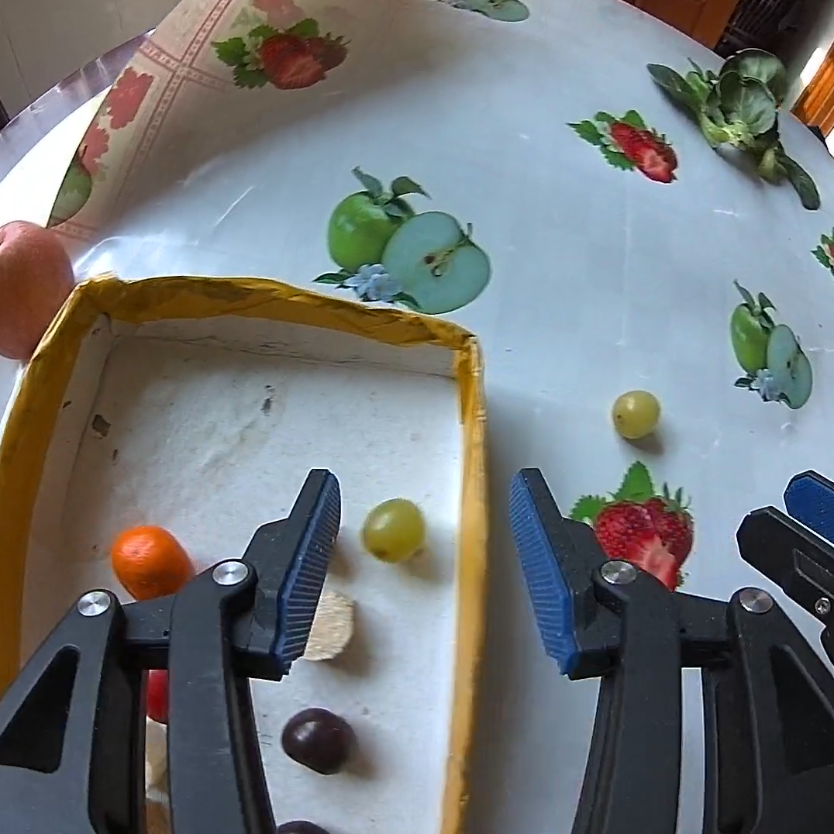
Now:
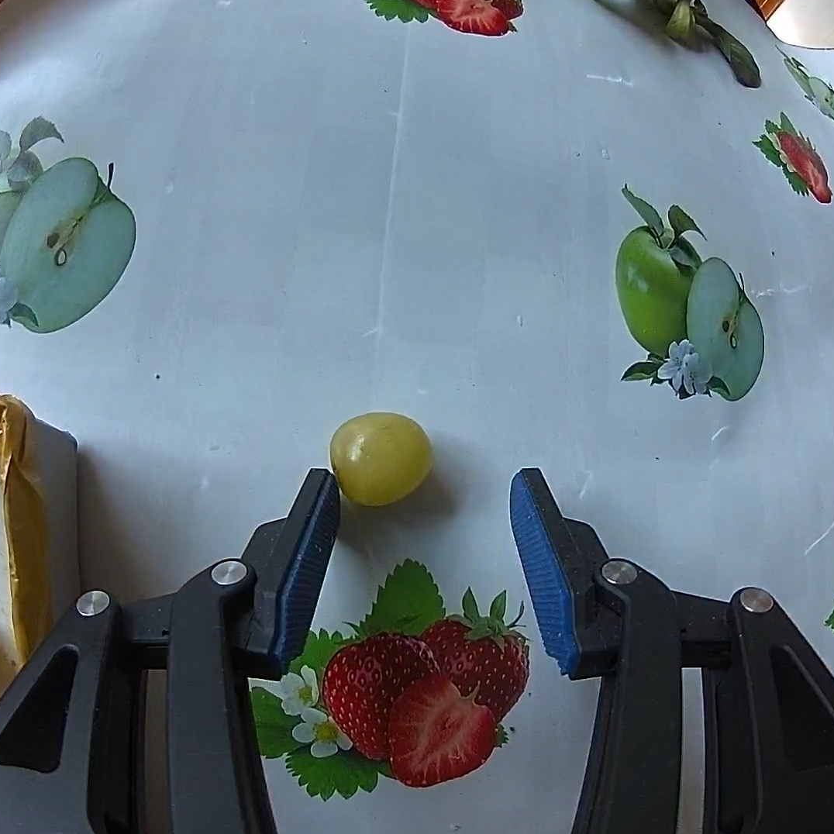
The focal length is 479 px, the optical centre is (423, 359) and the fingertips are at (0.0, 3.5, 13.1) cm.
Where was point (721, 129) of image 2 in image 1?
[790, 244]
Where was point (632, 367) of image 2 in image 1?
[739, 379]
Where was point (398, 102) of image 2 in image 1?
[626, 223]
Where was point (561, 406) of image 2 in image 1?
[706, 395]
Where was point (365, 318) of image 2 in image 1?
[616, 336]
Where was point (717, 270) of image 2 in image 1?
[784, 332]
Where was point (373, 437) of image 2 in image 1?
[638, 403]
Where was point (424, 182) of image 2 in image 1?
[641, 270]
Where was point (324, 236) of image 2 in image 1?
[596, 292]
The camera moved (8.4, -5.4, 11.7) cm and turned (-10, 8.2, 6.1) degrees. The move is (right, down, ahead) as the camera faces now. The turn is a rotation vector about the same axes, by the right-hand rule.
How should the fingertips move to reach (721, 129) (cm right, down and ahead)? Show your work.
Same point in image 1: (790, 244)
Lens distortion: too large to triangulate
Depth by eye: about 20.6 cm
Right of the camera: about 16.6 cm
Down from the camera: about -12.8 cm
From the fingertips = (right, down, depth) - fingertips = (16.6, -12.8, 20.6) - (0.0, 3.5, 13.1) = (16.6, -16.3, 7.5) cm
Between the fingers? no
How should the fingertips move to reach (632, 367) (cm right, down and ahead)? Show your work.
Same point in image 1: (739, 379)
Lens distortion: noticeable, but triangulation still works here
Without the rotation = (739, 379) rotated by (10, -8.2, -6.1) degrees = (648, 269)
Shift in y = 269 - 367 = -98 px
Pixels from centre = 269 - 359 = -90 px
Depth = (focal length * move down - pixels from centre * move ahead) / shift = (479 * (-5.4) - (-90) * 11.7) / (-98) = (-2586.6 - (-1053)) / (-98) = -1533.6 / (-98) = 15.6 cm
Right of the camera: about 7.4 cm
Down from the camera: about 0.3 cm
From the fingertips = (right, down, depth) - fingertips = (7.4, 0.3, 15.6) - (0.0, 3.5, 13.1) = (7.4, -3.2, 2.5) cm
Between the fingers? no
